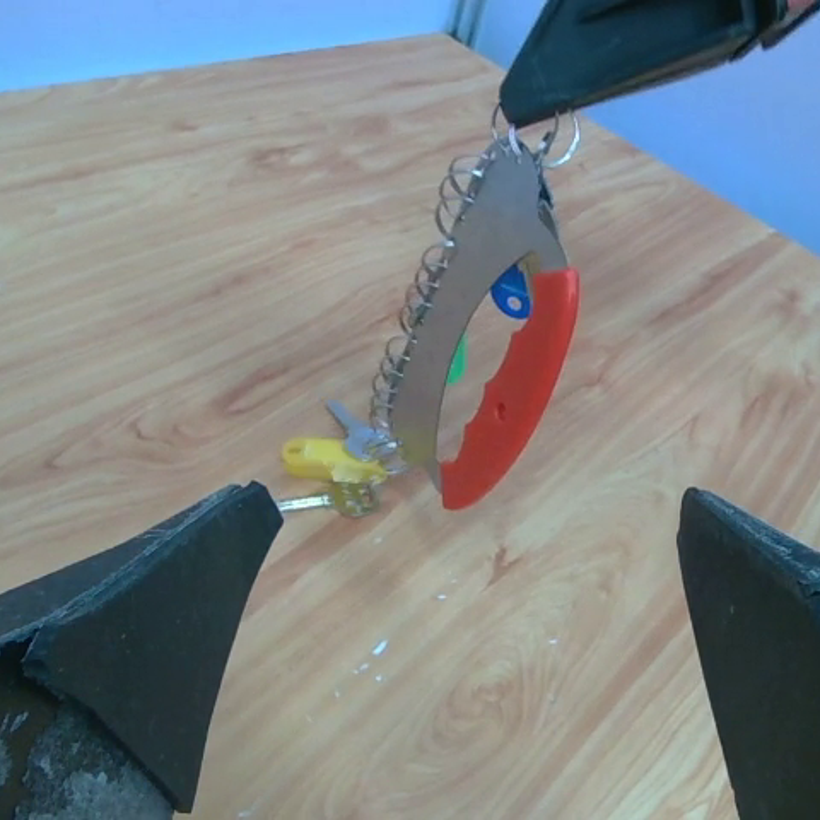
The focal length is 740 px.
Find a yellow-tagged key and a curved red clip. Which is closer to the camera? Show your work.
Yellow-tagged key: at (320, 460), depth ≈ 35.6 cm
Curved red clip: at (520, 385), depth ≈ 26.6 cm
Comparison: 26.6 < 35.6
Closer: curved red clip
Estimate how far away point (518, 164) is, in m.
0.26
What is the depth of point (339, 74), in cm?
69.7
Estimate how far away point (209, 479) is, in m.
0.35
